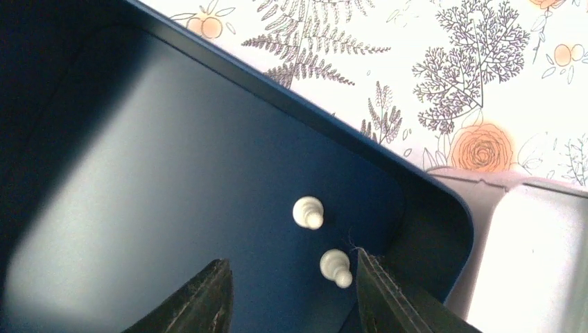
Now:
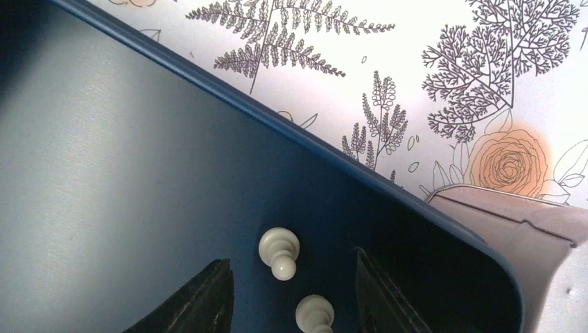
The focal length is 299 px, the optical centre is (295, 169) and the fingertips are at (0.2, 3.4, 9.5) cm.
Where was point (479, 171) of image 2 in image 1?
[459, 155]
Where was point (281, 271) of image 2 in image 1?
[311, 223]
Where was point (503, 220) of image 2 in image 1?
[468, 182]
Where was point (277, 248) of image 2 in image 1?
[307, 209]
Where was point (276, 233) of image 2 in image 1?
[306, 200]
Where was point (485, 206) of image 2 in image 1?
[458, 175]
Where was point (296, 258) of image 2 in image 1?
[322, 215]
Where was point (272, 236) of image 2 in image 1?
[303, 202]
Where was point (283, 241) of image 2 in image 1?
[311, 205]
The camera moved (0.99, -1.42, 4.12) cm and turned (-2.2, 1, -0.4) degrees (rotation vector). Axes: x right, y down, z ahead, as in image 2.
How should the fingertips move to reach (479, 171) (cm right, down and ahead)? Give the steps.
Same point in image 1: (459, 155)
Lens distortion: small
Without the rotation = (459, 155) rotated by (2.2, -1, 0.4) degrees = (453, 145)
Parallax in x = 453 - 479 = -26 px
Pixels from centre = 453 - 295 = 158 px
Depth = (focal length * move right - pixels from centre * move ahead) / parallax = (299 * 0.99 - 158 * 4.12) / (-26) = (296.01 - 650.96) / (-26) = -354.95 / (-26) = 13.7 cm
Right of the camera = (x - centre x) * depth / focal length = (479 - 295) * 13.7 / 299 = 8.4 cm
Down from the camera = (y - centre y) * depth / focal length = (171 - 169) * 13.7 / 299 = 0.1 cm
From the fingertips = (right, down, depth) - fingertips = (8.4, 0.1, 13.7) - (0.2, 3.4, 9.5) = (8.2, -3.3, 4.2) cm
Between the fingers? no
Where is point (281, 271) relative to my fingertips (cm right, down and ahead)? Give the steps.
Same point in image 1: (311, 223)
Lens distortion: small
Without the rotation = (311, 223) rotated by (2.2, -1, 0.4) degrees = (305, 211)
Parallax in y = 211 - 271 = -60 px
Pixels from centre = 211 - 169 = 42 px
Depth = (focal length * move down - pixels from centre * move ahead) / parallax = (299 * (-1.42) - 42 * 4.12) / (-60) = (-424.58 - 173.04) / (-60) = -597.62 / (-60) = 10.0 cm
Right of the camera = (x - centre x) * depth / focal length = (281 - 295) * 10.0 / 299 = -0.5 cm
Down from the camera = (y - centre y) * depth / focal length = (271 - 169) * 10.0 / 299 = 3.4 cm
From the fingertips = (right, down, depth) - fingertips = (-0.5, 3.4, 10.0) - (0.2, 3.4, 9.5) = (-0.7, 0.0, 0.5) cm
Between the fingers? yes
